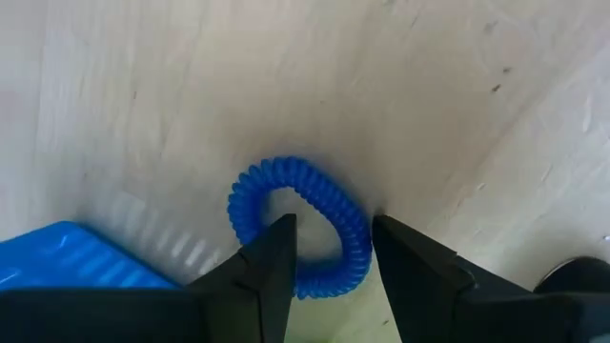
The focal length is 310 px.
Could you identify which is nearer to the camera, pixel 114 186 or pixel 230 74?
pixel 230 74

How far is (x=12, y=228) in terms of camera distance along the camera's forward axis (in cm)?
12.2

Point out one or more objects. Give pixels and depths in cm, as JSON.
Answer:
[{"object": "worktop", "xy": [429, 114], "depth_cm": 7.9}, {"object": "blue basket", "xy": [77, 257], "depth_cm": 10.4}]

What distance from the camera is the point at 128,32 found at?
83 mm

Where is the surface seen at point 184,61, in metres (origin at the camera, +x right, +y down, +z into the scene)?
(-0.033, -0.031, 0.083)

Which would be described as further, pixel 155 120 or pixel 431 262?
pixel 155 120

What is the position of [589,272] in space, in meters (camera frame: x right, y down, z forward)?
(0.080, 0.028, 0.087)

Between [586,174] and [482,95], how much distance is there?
0.115 ft

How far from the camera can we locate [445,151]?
0.269 feet

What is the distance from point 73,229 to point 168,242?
1.39 inches

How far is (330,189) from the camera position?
87mm

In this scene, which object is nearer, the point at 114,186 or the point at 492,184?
the point at 492,184

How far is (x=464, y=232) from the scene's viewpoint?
0.091m

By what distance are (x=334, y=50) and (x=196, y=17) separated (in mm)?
36

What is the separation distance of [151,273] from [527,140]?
0.128 m

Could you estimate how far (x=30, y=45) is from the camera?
8.9 cm

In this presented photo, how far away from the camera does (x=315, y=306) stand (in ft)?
0.361

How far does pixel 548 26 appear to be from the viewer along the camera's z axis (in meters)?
0.067
